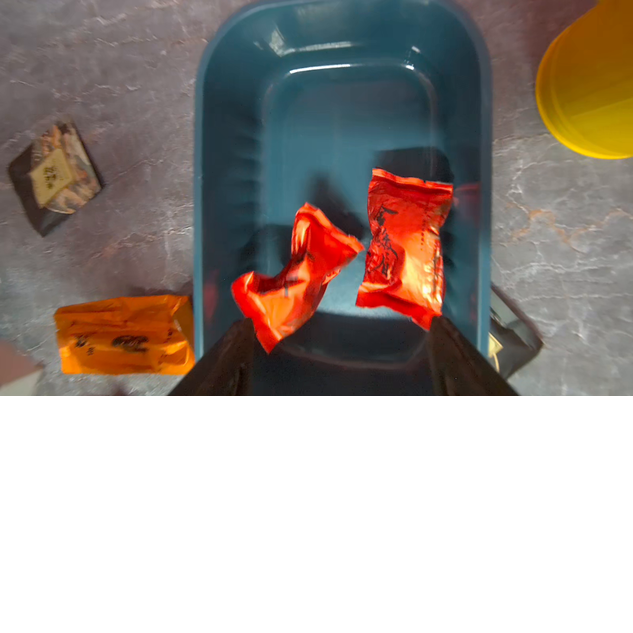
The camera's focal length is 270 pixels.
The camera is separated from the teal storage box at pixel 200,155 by 16.4 centimeters.
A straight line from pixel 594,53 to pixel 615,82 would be 1.8 centimeters long.
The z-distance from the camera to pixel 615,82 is 11.2 centimeters.
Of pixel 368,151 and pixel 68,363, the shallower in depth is pixel 368,151.
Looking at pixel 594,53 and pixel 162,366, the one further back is pixel 162,366.
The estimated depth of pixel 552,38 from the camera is 16.7 centimeters.
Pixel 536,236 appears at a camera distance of 18.0 centimeters.
